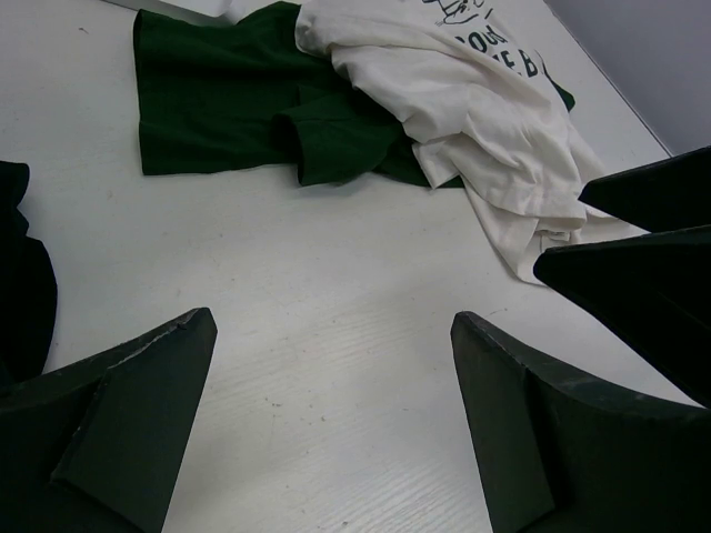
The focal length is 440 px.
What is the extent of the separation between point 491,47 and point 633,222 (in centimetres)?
25.7

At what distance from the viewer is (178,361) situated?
0.121m

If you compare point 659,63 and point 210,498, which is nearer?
point 210,498

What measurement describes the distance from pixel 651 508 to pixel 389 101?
34.5cm

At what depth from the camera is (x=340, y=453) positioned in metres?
0.294

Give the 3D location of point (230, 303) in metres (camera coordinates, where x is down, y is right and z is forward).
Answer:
(0.024, -0.085, 0.319)

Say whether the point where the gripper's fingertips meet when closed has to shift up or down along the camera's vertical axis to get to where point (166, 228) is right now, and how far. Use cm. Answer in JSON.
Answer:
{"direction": "up", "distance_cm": 4.9}

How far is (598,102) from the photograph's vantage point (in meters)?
0.541

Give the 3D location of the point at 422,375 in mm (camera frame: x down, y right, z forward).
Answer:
(80, 58, 332)

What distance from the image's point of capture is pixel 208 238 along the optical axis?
0.337 m

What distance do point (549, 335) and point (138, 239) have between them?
34.4 cm

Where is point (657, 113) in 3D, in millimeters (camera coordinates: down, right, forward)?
(-213, 422, 586)

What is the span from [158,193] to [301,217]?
0.375 ft

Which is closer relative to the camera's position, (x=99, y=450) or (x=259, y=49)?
(x=99, y=450)

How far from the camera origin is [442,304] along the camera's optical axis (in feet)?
1.190

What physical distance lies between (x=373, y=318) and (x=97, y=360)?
0.256 metres

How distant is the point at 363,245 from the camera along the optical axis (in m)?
0.368

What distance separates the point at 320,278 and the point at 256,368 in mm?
86

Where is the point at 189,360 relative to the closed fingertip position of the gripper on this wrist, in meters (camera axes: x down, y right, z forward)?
(0.010, -0.042, -0.020)

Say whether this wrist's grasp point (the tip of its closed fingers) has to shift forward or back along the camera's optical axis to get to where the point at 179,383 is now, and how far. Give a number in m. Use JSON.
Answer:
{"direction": "back", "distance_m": 0.027}

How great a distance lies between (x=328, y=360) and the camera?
319 mm

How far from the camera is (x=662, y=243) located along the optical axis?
0.486 feet

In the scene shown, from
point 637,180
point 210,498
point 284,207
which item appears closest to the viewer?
point 637,180

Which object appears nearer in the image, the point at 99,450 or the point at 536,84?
the point at 99,450

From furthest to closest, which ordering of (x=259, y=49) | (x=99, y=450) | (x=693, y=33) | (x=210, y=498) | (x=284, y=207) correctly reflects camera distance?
(x=693, y=33) → (x=259, y=49) → (x=284, y=207) → (x=210, y=498) → (x=99, y=450)

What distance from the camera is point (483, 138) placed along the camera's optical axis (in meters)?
0.384

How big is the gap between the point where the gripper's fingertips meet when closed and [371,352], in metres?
0.187
